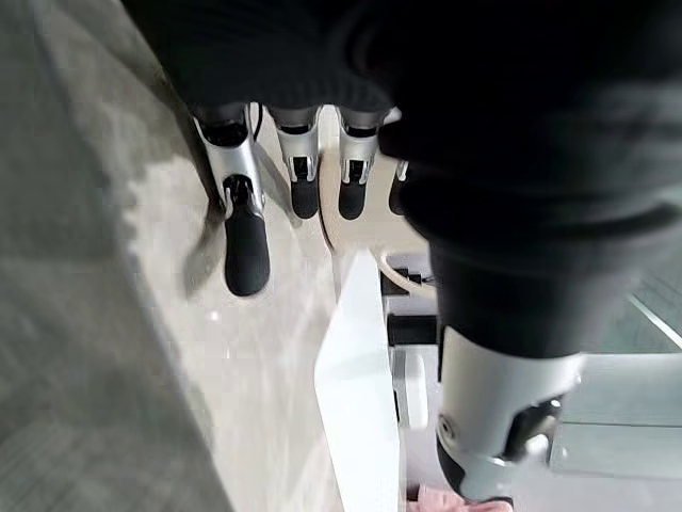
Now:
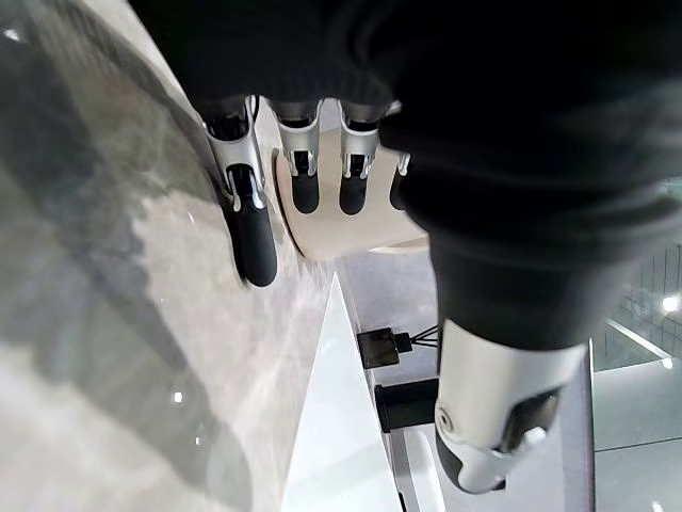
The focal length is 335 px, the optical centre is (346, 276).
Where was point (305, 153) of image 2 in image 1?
on the gripper
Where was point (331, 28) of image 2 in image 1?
on the gripper
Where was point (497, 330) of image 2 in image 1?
on the gripper
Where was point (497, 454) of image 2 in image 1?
on the gripper
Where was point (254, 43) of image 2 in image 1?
on the gripper
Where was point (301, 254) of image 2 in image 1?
hidden
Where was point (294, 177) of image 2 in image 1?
on the gripper
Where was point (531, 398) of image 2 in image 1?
on the gripper
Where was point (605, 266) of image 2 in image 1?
on the gripper
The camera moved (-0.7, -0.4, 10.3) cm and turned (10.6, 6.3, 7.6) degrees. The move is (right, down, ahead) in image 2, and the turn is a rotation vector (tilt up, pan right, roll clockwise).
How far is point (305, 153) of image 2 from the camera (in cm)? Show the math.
In image 1: it moves with the camera, so can't triangulate
Depth by eye ≈ 16.5 cm
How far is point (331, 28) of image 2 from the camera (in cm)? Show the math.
In image 1: it moves with the camera, so can't triangulate
Depth by eye ≈ 5.7 cm
